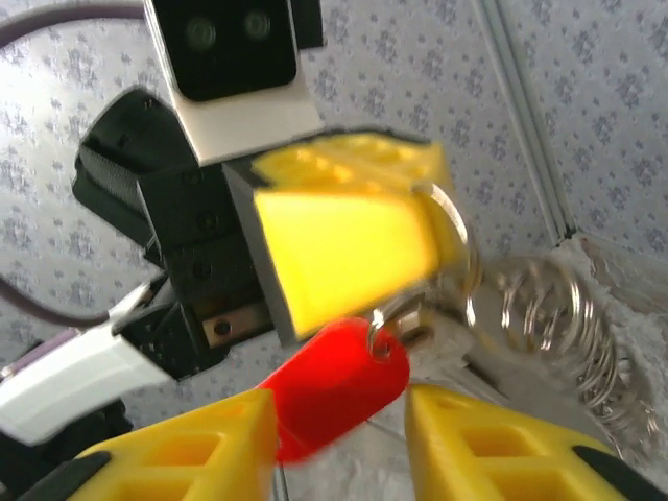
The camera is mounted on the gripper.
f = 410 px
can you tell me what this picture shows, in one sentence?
a black and white robot arm with yellow gripper fingers is close to a red tag on a metal ring, with more metal rings or coils to the right and patterned wallpaper-like panels behind.

Farther one, point (546, 215) or the spot at (329, 386)? Answer in JSON.
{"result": "point (546, 215)"}

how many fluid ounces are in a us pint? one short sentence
there are 16 us fluid ounces in a us pint.

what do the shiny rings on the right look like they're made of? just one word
metal

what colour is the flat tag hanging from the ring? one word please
red

